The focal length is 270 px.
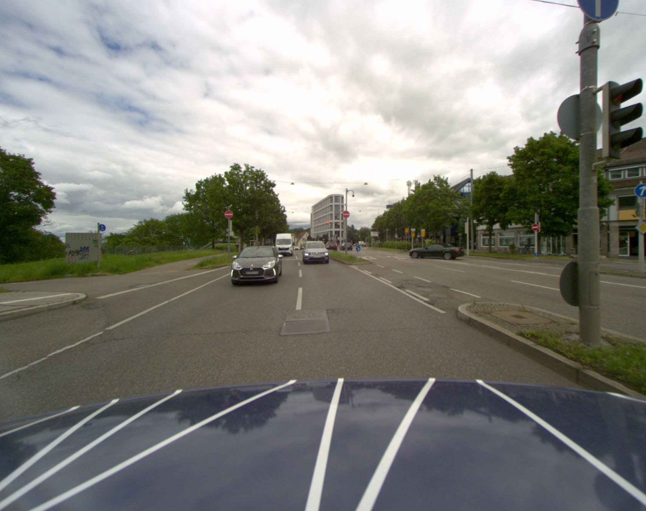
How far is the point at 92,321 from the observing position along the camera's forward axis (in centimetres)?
654

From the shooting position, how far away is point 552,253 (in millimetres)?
29895

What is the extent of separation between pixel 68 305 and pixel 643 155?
142ft

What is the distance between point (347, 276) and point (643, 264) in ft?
85.4

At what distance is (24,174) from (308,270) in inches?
1403

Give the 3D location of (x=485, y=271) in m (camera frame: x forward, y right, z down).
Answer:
(15.44, 9.71, 0.95)

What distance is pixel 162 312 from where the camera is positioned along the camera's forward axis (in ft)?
23.6

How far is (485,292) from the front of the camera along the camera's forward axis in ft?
29.7

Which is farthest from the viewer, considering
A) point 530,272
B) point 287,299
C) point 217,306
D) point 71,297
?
point 530,272

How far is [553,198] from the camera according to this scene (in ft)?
69.4

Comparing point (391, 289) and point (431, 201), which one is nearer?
point (391, 289)

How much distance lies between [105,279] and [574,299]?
18408 mm

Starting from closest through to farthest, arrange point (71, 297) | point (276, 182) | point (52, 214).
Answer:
point (71, 297) < point (276, 182) < point (52, 214)

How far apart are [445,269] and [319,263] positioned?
900 cm

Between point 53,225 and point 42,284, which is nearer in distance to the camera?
point 42,284

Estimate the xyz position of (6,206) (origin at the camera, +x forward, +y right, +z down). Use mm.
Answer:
(31208, -33609, -5278)

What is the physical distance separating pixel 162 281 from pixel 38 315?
21.1ft

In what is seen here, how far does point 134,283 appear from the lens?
41.0 ft

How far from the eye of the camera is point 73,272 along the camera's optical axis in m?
15.7

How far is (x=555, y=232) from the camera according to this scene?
2229 centimetres

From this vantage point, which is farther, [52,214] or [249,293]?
[52,214]

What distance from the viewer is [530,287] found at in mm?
9787

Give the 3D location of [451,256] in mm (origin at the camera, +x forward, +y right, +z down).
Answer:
(21666, 10758, 78)
